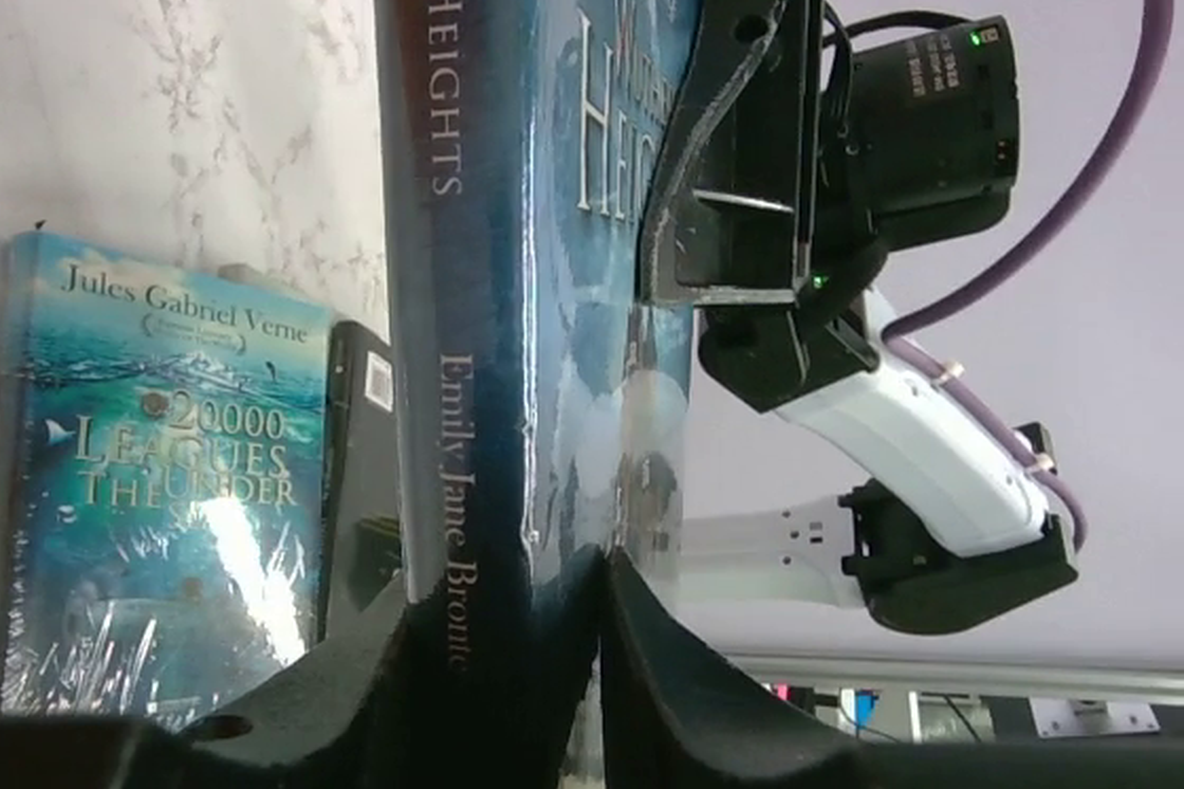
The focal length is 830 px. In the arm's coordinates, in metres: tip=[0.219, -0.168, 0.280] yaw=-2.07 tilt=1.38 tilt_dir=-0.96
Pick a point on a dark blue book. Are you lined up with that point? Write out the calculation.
Dark blue book: at (533, 47)
Where the gripper would land, going straight down: left of the image
Offset right in the image: about -0.055 m (measured parallel to the ground, though from here the point appears right of the landing spot)
Offset up in the image: about 0.054 m
Image right, in the arm's axes = (cos(yaw), sin(yaw)) = (cos(-2.07), sin(-2.07)) = (-0.479, -0.878)
Image up, in the arm's axes = (-sin(yaw), cos(yaw)) = (0.878, -0.479)
Move = offset right * image right + offset up * image up = -0.055 * (-0.479, -0.878) + 0.054 * (0.878, -0.479) = (0.074, 0.022) m
Target = tip + move = (0.219, -0.168) + (0.074, 0.022) = (0.293, -0.146) m
Distance to move = sqrt(0.074^2 + 0.022^2) = 0.077 m
Lined up (within 0.02 m)? 0.077 >= 0.02, so no
